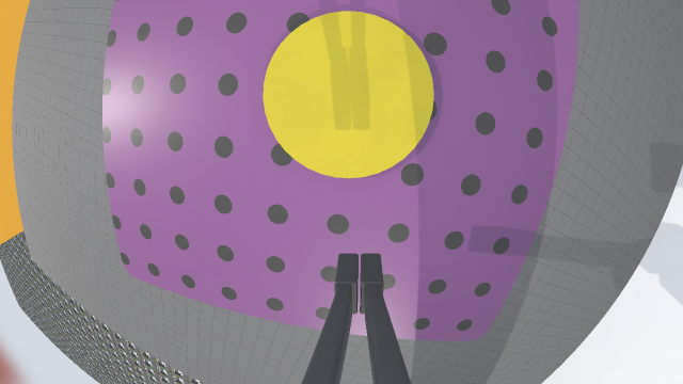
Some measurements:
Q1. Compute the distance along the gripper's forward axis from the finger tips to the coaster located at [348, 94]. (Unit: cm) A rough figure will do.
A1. approximately 5 cm

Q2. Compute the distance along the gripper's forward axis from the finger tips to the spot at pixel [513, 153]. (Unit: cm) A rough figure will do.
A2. approximately 5 cm

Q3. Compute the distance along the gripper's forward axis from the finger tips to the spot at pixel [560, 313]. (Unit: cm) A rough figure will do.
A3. approximately 5 cm

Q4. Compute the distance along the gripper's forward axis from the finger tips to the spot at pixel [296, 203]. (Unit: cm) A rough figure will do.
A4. approximately 5 cm

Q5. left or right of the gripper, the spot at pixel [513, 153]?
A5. right

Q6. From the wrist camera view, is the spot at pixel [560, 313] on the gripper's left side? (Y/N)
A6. N

